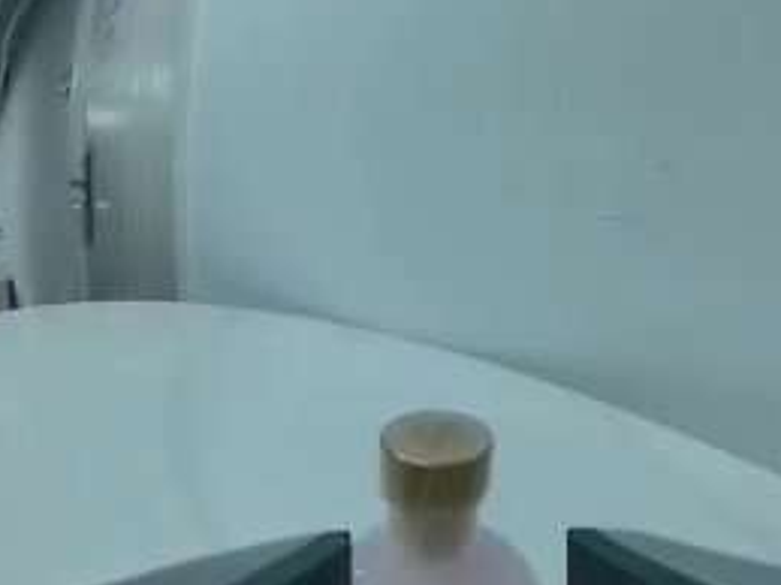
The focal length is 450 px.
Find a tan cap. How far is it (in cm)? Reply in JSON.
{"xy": [435, 456], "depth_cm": 10.0}
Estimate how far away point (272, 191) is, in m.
0.662
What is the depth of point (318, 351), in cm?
49.5
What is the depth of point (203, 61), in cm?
73.9
